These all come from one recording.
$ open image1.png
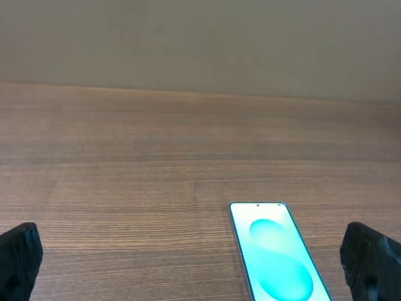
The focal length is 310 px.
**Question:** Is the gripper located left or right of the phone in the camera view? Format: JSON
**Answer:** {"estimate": "left"}

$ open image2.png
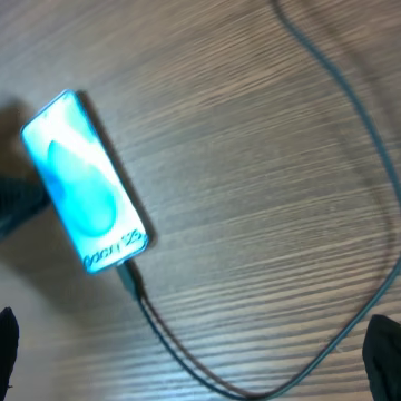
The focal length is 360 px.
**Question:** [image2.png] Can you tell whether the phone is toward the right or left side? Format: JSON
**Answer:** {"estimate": "left"}

